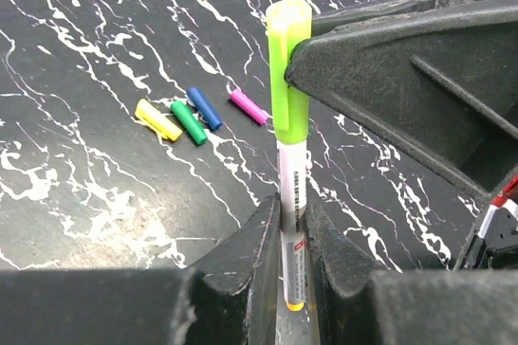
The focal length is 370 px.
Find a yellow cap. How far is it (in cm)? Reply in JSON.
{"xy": [146, 112], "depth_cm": 30.4}
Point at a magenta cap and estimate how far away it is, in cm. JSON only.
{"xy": [239, 98], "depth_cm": 35.6}
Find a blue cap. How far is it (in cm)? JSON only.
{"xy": [199, 99], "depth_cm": 33.2}
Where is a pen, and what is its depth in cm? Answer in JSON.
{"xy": [287, 16], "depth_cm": 9.9}
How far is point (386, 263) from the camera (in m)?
0.371
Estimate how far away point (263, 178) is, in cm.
34.3
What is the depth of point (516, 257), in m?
0.408
